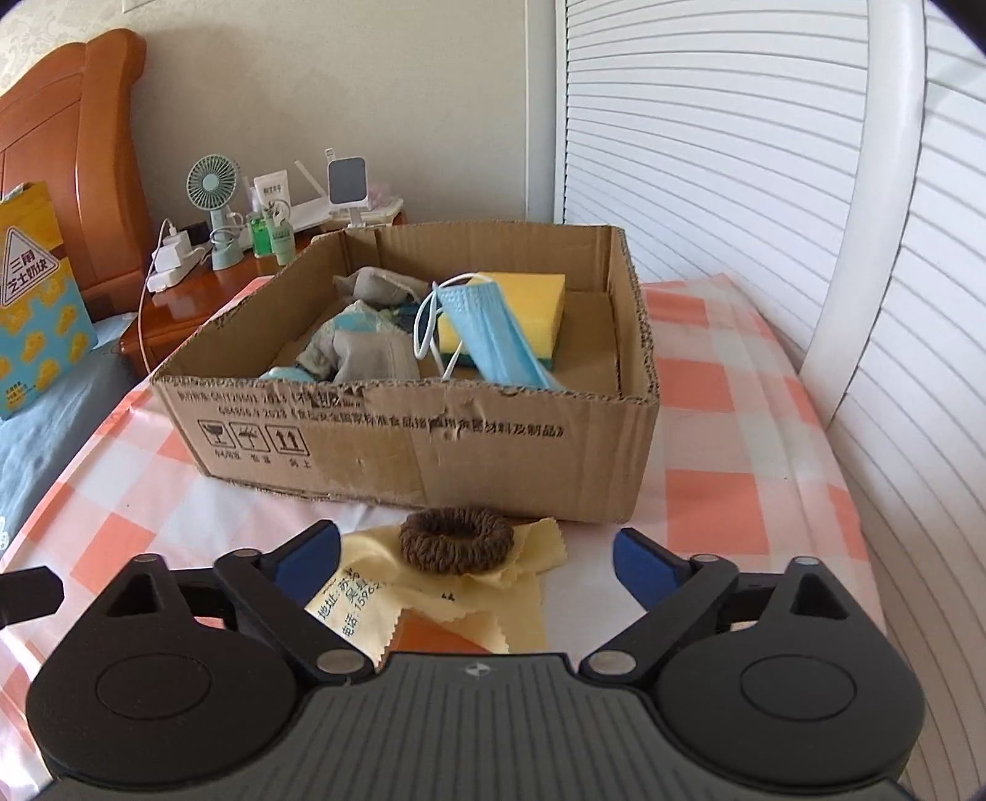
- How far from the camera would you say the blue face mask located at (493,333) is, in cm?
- 18.8 centimeters
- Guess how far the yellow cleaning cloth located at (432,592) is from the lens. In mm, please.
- 172 millimeters
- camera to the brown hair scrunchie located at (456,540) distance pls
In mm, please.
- 186 millimeters
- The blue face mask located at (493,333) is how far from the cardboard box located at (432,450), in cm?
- 5.5 centimeters
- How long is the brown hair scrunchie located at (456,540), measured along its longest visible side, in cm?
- 4.8 centimeters
